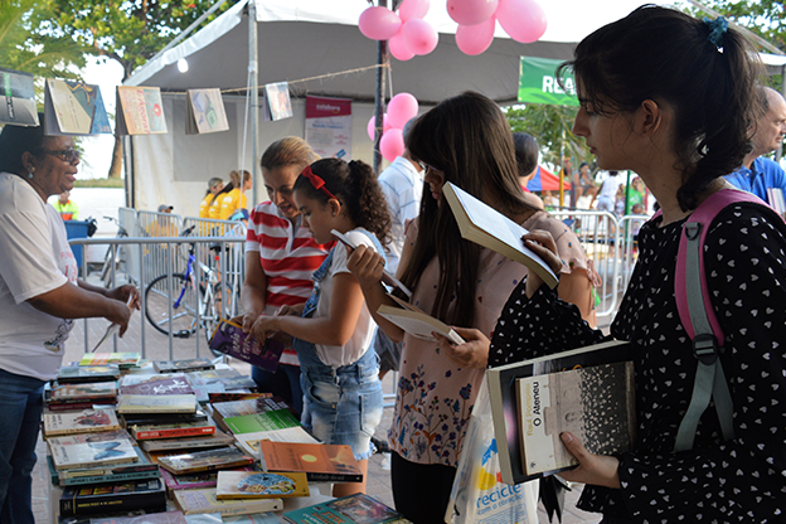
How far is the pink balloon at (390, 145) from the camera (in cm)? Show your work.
Endpoints: (391, 128), (391, 162)
Real size ≈ 32.2 cm
Size in pixels = 162 - 128 = 34 px
Focal length ≈ 680 px
Distance = focal length × real size / size in pixels = 680 × 32.2 / 34 = 644.0 cm
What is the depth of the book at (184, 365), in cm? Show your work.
Endpoints: (154, 368), (213, 363)
Real size ≈ 26.2 cm
Size in pixels = √((213 - 154)² + (368 - 363)²) = 59 px
Distance = focal length × real size / size in pixels = 680 × 26.2 / 59 = 302.0 cm
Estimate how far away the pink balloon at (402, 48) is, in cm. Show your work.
Endpoints: (391, 37), (407, 60)
Real size ≈ 24.9 cm
Size in pixels = √((407 - 391)² + (60 - 37)²) = 28 px
Distance = focal length × real size / size in pixels = 680 × 24.9 / 28 = 604.7 cm
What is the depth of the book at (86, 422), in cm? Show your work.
Endpoints: (43, 426), (117, 418)
Real size ≈ 23.1 cm
Size in pixels = √((117 - 43)² + (426 - 418)²) = 74 px
Distance = focal length × real size / size in pixels = 680 × 23.1 / 74 = 212.3 cm
